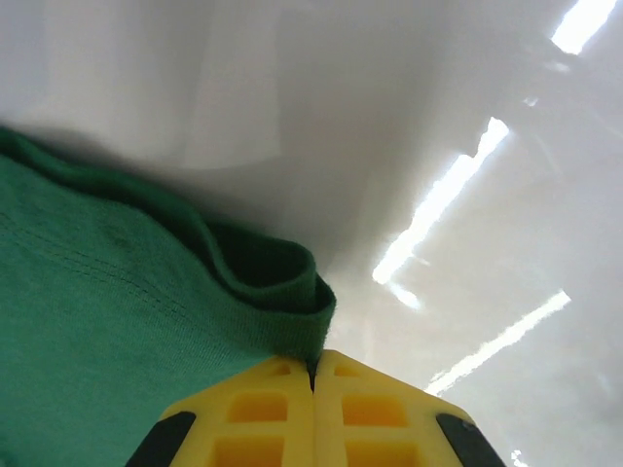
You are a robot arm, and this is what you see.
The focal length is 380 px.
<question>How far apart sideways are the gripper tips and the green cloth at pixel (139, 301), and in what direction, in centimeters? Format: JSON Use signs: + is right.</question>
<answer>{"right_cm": -4.6}</answer>
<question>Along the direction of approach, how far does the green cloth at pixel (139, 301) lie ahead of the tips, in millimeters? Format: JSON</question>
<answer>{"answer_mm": 11}</answer>
